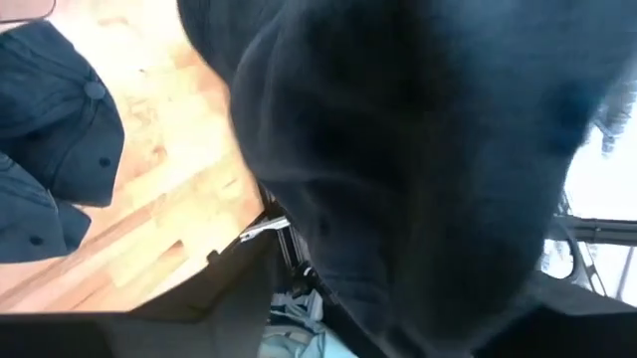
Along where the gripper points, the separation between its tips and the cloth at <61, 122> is 19.1 centimeters.
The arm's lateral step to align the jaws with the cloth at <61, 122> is 24.5 centimeters left.
